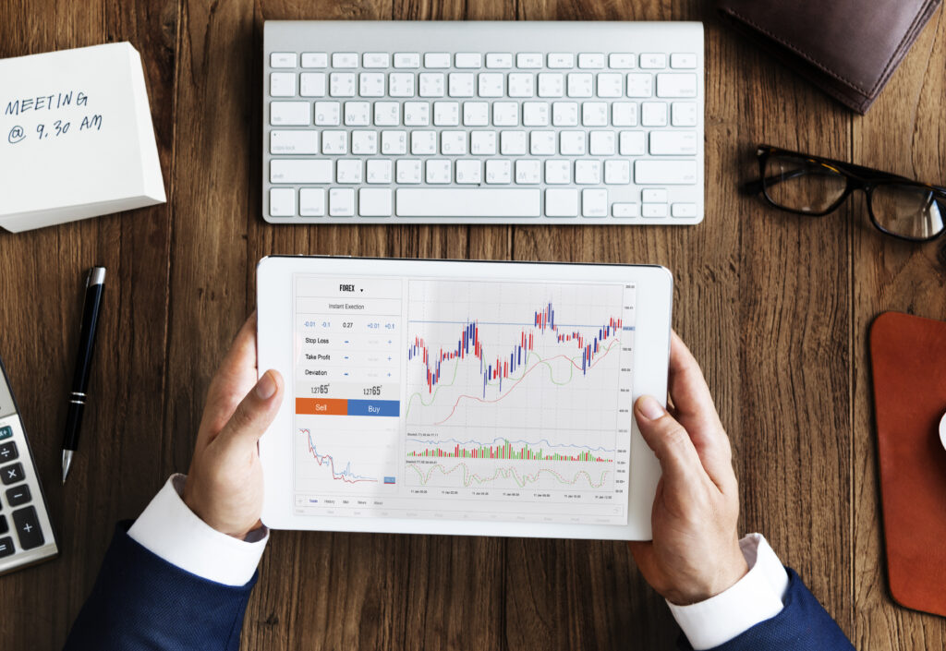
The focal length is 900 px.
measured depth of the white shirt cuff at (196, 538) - 517 mm
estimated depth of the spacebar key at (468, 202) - 570 mm
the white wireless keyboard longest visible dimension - 280 mm
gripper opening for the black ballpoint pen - 10 mm
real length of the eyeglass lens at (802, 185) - 53 mm
